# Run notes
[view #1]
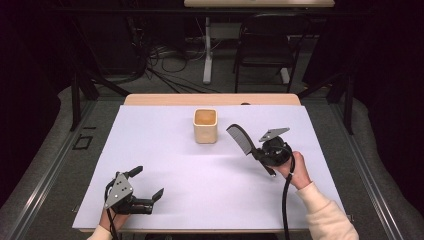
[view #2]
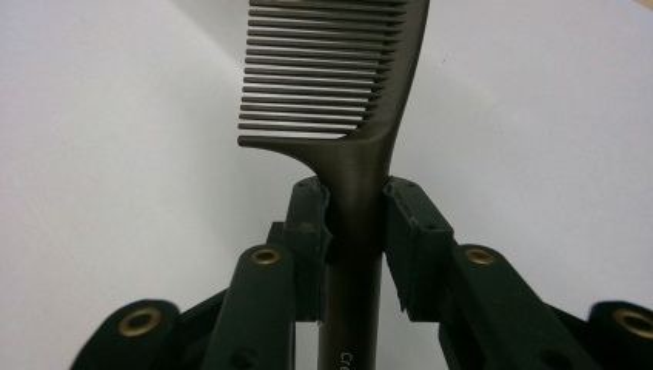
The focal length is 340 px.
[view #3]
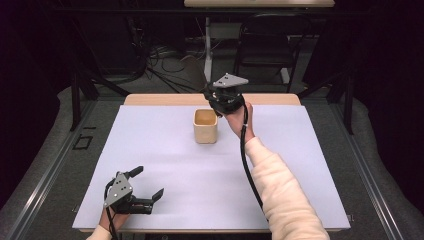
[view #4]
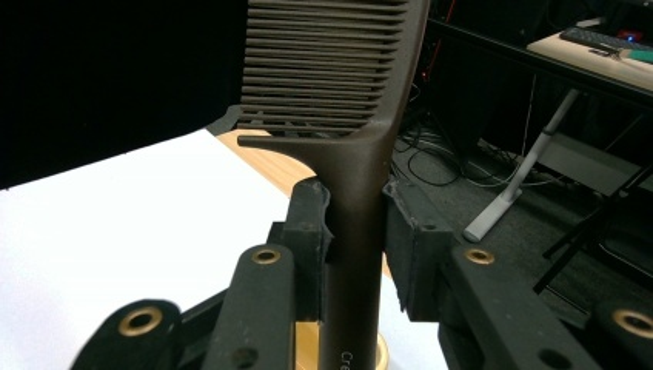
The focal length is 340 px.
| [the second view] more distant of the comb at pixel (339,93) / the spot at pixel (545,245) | The spot at pixel (545,245) |
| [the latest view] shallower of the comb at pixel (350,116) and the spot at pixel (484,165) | The comb at pixel (350,116) |
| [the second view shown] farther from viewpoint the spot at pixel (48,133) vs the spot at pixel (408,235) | The spot at pixel (48,133) |
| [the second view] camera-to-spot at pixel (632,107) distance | 207 mm |
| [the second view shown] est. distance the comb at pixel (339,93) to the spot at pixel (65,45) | 202 mm |
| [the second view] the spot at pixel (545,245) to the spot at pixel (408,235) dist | 135 mm |
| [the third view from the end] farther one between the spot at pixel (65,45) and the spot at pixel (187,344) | The spot at pixel (65,45) |
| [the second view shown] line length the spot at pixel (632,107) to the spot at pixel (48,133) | 341 mm |
